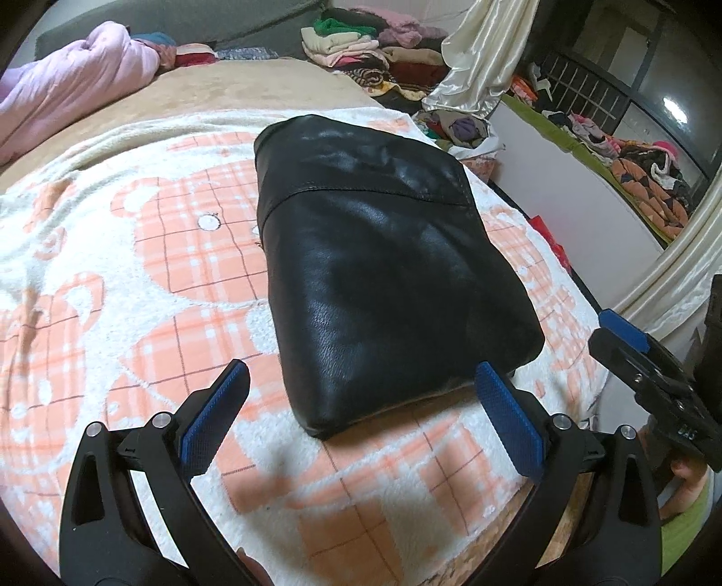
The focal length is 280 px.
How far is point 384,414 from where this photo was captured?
0.193 metres

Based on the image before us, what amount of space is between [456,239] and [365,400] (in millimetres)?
133

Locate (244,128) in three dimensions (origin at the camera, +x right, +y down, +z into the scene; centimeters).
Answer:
(-21.4, -29.8, 41.7)

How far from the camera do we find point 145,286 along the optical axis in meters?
0.194

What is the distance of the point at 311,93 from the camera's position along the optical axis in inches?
27.37

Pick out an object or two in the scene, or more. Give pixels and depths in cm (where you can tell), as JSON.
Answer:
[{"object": "black leather jacket", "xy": [384, 280], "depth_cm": 15.9}, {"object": "white-and-orange bear blanket", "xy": [113, 293]}]

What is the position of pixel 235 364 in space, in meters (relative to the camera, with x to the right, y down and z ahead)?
(-0.051, 0.029, 0.102)

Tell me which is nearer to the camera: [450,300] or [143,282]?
[450,300]

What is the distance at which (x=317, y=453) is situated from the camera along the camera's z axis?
0.535 feet

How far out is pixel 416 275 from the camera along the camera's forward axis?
0.167 meters

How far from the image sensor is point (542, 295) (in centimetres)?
34.2

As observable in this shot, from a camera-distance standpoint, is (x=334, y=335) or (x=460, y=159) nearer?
(x=334, y=335)

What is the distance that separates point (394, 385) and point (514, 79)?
2.143 m

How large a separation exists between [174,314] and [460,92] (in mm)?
1897

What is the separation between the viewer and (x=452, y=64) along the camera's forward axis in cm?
129.6

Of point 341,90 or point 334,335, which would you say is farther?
point 341,90

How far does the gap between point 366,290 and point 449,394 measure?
12.9 cm

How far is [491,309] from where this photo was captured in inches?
6.85
